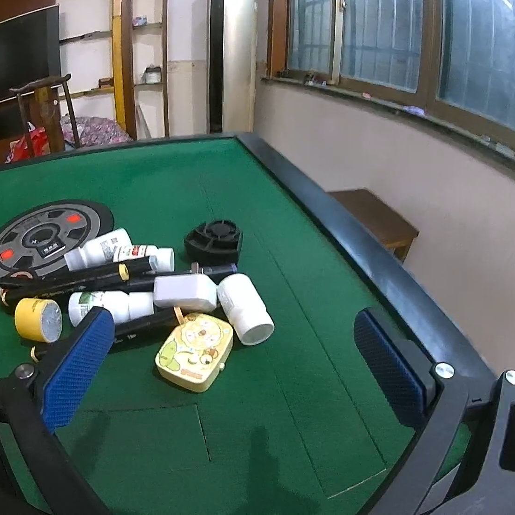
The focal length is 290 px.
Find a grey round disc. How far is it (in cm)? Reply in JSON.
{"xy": [43, 239], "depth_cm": 34.3}
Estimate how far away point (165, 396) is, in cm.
18.1
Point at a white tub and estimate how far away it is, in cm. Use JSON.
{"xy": [246, 308], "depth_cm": 22.2}
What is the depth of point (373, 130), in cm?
108.5
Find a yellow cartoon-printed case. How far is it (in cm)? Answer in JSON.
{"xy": [195, 350], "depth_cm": 20.0}
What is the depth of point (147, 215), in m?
0.405
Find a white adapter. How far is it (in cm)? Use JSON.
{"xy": [185, 293], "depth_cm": 22.5}
